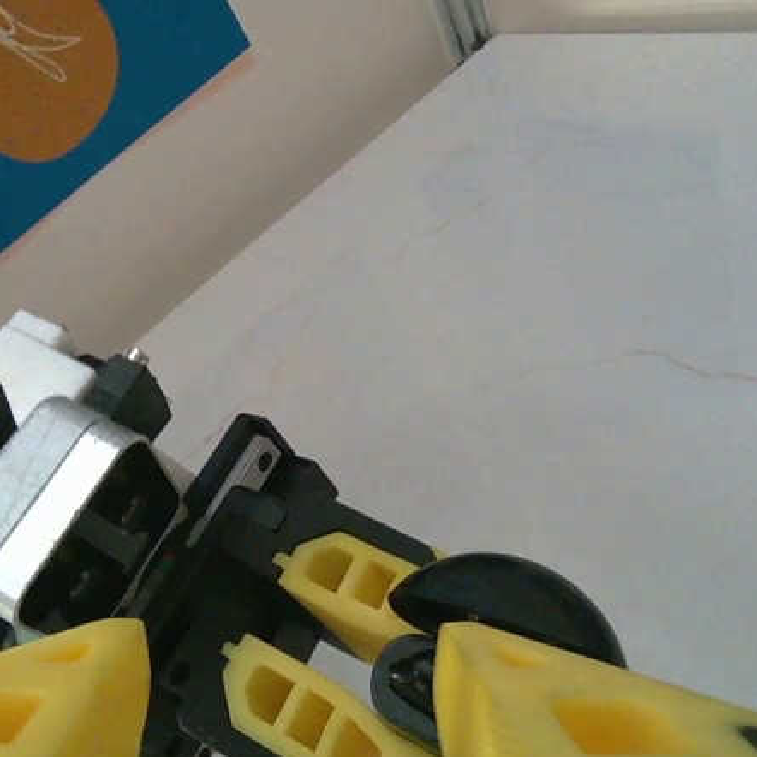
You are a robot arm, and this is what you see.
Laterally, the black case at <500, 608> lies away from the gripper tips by 1.6 inches to the right.
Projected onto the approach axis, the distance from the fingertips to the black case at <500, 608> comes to 1.1 inches.
